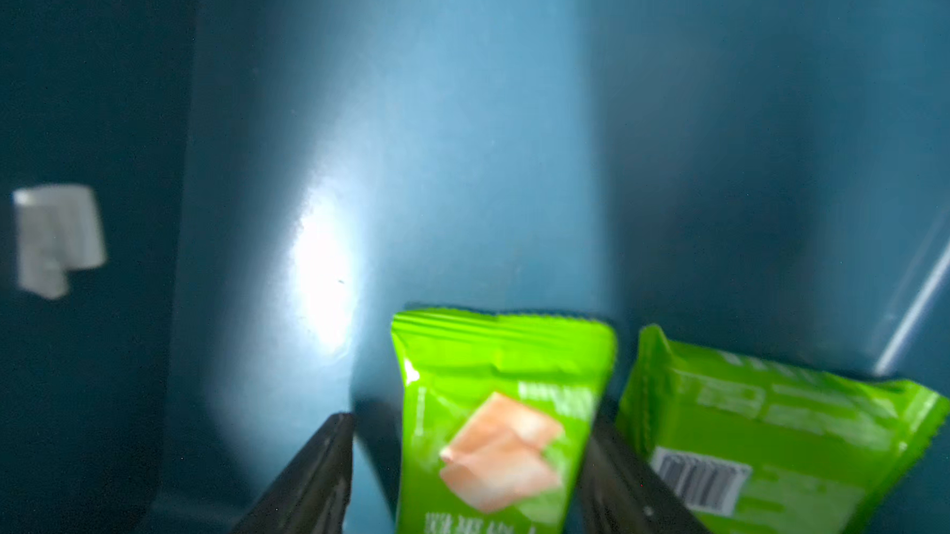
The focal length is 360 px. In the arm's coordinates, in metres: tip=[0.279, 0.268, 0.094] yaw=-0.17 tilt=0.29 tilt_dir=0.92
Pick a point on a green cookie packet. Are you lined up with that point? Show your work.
Green cookie packet: pixel (495, 431)
Going straight down, the gripper lands at: (458, 438)
Error right in the picture ≈ 0.007 m
Error up in the picture ≈ 0.010 m
Picture right, in the arm's axes = (cos(yaw), sin(yaw)) = (cos(-0.17), sin(-0.17)) = (0.986, -0.169)
Picture up, in the arm's axes = (-sin(yaw), cos(yaw)) = (0.169, 0.986)
Move = error right × picture right + error up × picture up = 0.007 × (0.986, -0.169) + 0.010 × (0.169, 0.986) = (0.009, 0.009) m
Target = tip + move = (0.279, 0.268) + (0.009, 0.009) = (0.288, 0.277) m
Length of the move = √(0.009² + 0.009²) = 0.013 m
Lined up (within 0.02 m)? 0.013 < 0.02, so yes
